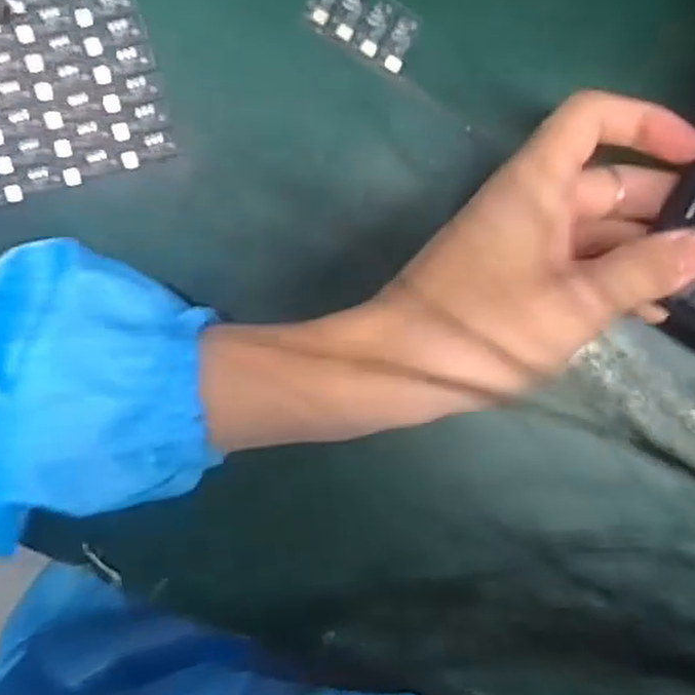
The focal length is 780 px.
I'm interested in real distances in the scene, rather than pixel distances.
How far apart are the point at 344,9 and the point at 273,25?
0.101 ft

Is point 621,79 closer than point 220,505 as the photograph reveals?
Yes

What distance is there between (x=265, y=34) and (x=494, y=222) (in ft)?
0.478

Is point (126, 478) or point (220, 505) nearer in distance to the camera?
point (126, 478)

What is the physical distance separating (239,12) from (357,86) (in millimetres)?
58

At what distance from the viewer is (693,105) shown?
0.315 m

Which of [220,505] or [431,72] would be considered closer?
[431,72]

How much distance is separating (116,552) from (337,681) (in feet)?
0.375

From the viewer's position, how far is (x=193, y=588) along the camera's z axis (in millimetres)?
361

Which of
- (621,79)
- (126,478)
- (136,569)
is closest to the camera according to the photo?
(126,478)

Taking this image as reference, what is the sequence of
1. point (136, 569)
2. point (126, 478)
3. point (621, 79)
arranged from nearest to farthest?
point (126, 478)
point (621, 79)
point (136, 569)

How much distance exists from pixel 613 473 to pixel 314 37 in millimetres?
236

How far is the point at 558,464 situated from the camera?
359mm

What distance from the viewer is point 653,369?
34.7 cm

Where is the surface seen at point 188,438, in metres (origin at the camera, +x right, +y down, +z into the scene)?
(-0.052, 0.030, 0.263)

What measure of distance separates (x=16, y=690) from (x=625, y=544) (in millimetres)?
298

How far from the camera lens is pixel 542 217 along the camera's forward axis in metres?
0.257

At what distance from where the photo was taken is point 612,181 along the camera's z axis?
0.955 ft

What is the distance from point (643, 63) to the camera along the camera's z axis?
325 mm

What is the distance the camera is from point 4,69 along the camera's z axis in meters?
0.332

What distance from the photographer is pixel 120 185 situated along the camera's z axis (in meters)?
0.337

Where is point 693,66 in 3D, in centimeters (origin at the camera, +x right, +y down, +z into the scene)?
(14.7, -12.0, 32.2)

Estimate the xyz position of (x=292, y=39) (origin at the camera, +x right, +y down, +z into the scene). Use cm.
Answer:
(-2.3, -13.1, 33.2)
